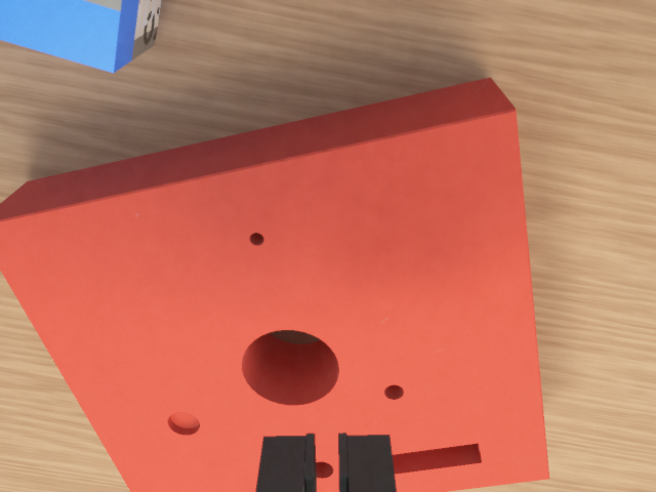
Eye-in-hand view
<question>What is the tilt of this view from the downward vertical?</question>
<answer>~29 degrees</answer>
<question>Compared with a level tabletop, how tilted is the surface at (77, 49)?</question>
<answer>~0 degrees</answer>
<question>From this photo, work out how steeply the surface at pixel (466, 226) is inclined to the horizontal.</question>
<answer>~0 degrees</answer>
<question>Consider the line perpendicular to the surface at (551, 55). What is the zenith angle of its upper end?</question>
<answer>~0 degrees</answer>
